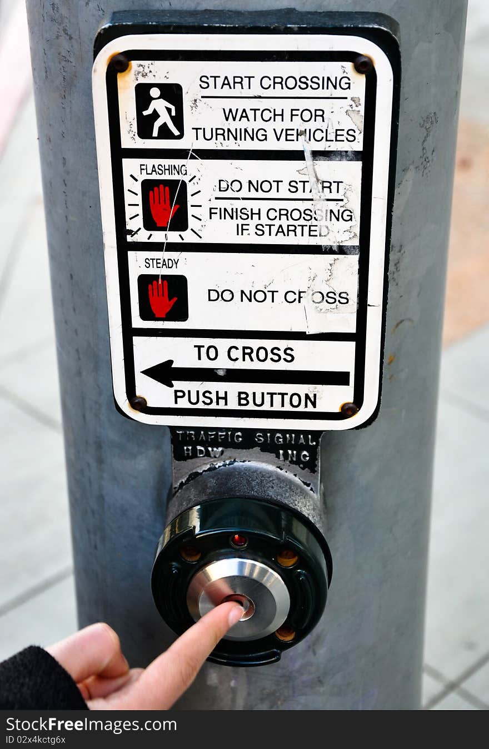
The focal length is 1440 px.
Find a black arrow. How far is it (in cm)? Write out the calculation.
Position in the image: (243, 375)
Edge pixels: (141, 372), (348, 378)
Span in pixels = sqrt((348 - 141)^2 + (378 - 372)^2) = 207 px
Physical span: about 13.5 cm
Depth = focal length * physical span / span in pixels = 1440 * 13.5 / 207 = 93.9 cm
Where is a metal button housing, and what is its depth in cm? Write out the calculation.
Position in the image: (245, 587)
Edge pixels: (191, 579), (288, 610)
Span in pixels = sqrt((288 - 191)^2 + (610 - 579)^2) = 102 px
Physical span: about 6.8 cm
Depth = focal length * physical span / span in pixels = 1440 * 6.8 / 102 = 96.0 cm
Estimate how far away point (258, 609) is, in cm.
96.8
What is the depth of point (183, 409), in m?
0.958
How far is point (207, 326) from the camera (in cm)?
92.6
